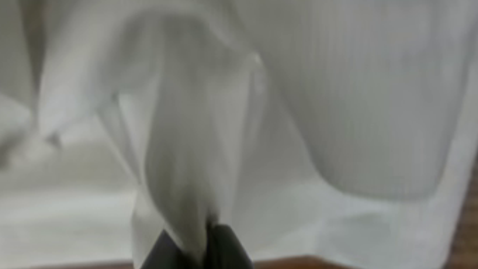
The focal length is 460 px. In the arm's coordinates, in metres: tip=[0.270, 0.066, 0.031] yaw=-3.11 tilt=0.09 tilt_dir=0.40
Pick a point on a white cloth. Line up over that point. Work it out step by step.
White cloth: at (127, 30)
Spot straight below the gripper: (215, 150)
Offset right in the picture ≈ -0.022 m
Offset up in the picture ≈ 0.033 m
Picture right, in the arm's axes = (cos(yaw), sin(yaw)) = (cos(-3.11), sin(-3.11)) = (-1.000, -0.032)
Picture up, in the arm's axes = (-sin(yaw), cos(yaw)) = (0.032, -1.000)
Move = offset right · picture right + offset up · picture up = -0.022 · (-1.000, -0.032) + 0.033 · (0.032, -1.000) = (0.023, -0.032) m
Target = tip + move = (0.270, 0.066) + (0.023, -0.032) = (0.293, 0.034) m
Distance to move = √(0.023² + (-0.032)²) = 0.039 m
Lined up to begin with (within 0.02 m)? 0.039 ≥ 0.02, so no
